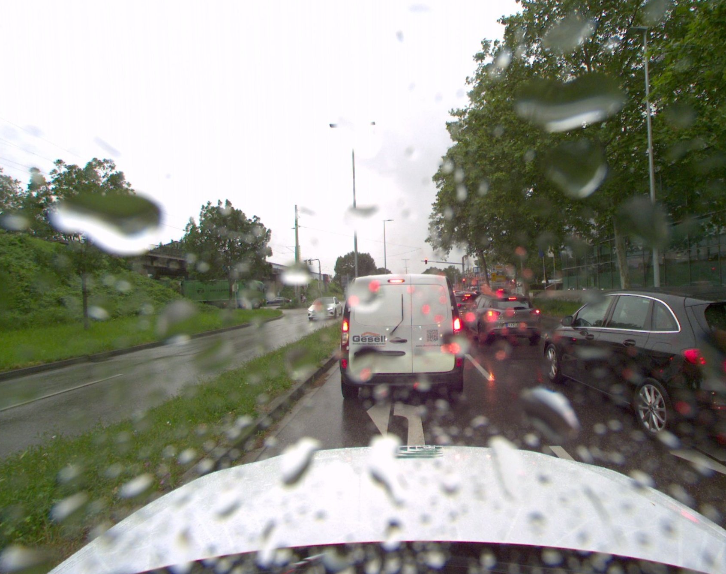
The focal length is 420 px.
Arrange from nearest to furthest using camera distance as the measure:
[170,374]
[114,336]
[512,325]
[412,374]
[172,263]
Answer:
[412,374], [170,374], [512,325], [114,336], [172,263]

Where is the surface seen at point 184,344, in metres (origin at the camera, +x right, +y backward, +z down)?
(-7.74, -19.20, 2.50)

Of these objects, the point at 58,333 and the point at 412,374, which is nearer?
the point at 412,374

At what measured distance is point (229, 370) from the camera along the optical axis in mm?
8418

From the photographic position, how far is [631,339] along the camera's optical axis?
433cm

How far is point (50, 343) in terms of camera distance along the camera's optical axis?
52.1ft

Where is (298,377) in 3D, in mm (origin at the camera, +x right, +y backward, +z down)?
(-981, -6762, 1426)

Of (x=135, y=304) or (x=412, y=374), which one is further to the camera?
(x=135, y=304)

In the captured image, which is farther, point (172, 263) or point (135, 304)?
point (172, 263)

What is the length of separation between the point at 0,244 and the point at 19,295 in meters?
8.45

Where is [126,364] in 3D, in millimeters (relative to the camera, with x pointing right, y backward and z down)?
(-8218, -15572, 2703)

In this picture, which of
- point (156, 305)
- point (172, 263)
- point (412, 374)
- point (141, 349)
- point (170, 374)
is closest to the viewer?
point (412, 374)

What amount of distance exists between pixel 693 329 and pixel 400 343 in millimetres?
3253

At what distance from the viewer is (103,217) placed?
17.6 m

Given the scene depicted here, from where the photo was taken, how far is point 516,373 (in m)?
10.9

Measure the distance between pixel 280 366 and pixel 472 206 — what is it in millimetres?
23505

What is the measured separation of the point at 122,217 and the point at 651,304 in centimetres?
1888

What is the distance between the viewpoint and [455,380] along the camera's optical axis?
17.8 feet

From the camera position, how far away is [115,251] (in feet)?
71.4

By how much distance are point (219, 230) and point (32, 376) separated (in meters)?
22.2

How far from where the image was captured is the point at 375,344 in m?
5.59

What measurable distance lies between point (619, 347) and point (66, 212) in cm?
1953

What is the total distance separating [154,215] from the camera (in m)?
21.1
